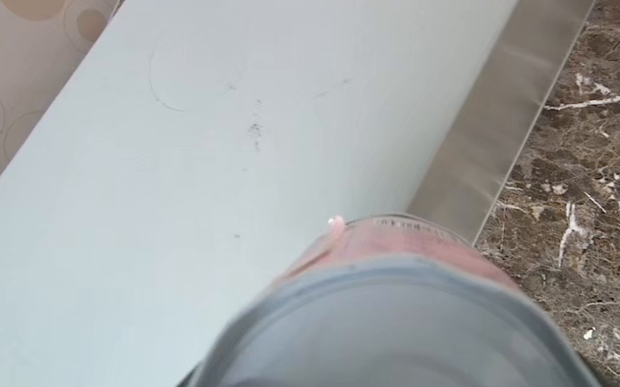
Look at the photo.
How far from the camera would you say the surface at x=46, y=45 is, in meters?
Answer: 0.817 m
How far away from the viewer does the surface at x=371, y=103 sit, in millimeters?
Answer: 180 mm
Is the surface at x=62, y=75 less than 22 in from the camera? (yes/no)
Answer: no
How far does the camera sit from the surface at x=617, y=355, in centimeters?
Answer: 39.5 cm
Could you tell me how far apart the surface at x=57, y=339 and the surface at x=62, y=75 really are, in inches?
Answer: 29.9 in
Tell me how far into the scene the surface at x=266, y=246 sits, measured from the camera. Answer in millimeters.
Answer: 189 mm
